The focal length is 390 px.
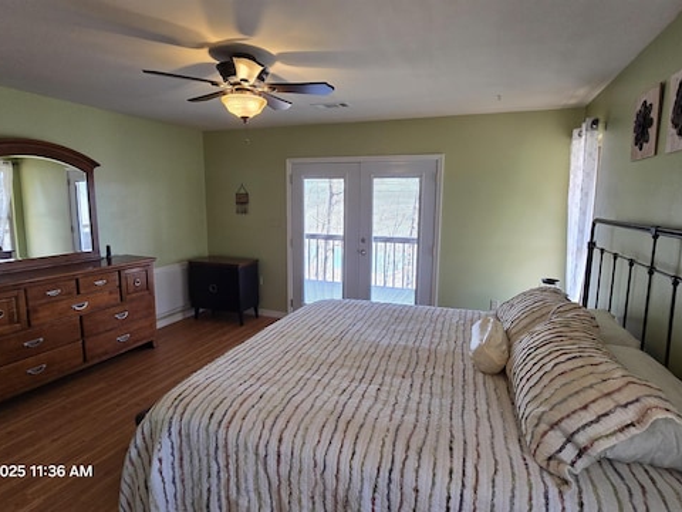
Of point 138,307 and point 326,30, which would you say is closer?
point 326,30

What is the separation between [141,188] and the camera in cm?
426

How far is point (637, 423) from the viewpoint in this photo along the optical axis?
1.04 m

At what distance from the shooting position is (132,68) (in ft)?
8.26

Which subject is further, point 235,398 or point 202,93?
point 202,93

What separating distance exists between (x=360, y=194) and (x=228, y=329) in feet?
7.17

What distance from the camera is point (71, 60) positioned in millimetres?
2376

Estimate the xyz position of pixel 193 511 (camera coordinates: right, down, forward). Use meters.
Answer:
(-0.55, 0.95, 1.45)

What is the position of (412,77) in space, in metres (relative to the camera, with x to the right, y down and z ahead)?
(0.50, -1.23, 2.66)

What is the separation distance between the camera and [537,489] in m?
1.06

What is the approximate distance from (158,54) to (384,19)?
1.34 metres

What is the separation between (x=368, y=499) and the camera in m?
1.18

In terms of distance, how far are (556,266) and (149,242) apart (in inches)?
171

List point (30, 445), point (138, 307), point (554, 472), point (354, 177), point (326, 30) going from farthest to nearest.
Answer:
1. point (354, 177)
2. point (138, 307)
3. point (30, 445)
4. point (326, 30)
5. point (554, 472)

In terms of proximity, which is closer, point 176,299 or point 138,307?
point 138,307

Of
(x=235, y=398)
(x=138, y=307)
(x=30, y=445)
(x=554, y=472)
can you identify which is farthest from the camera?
(x=138, y=307)

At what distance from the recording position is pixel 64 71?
259 cm

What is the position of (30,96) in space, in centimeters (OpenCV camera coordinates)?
(-254, -131, 317)

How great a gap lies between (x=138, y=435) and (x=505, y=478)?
1346 mm

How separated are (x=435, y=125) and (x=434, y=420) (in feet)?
10.9

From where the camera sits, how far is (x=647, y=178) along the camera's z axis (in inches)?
78.5

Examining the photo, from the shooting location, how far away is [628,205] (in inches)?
87.9

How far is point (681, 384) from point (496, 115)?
121 inches
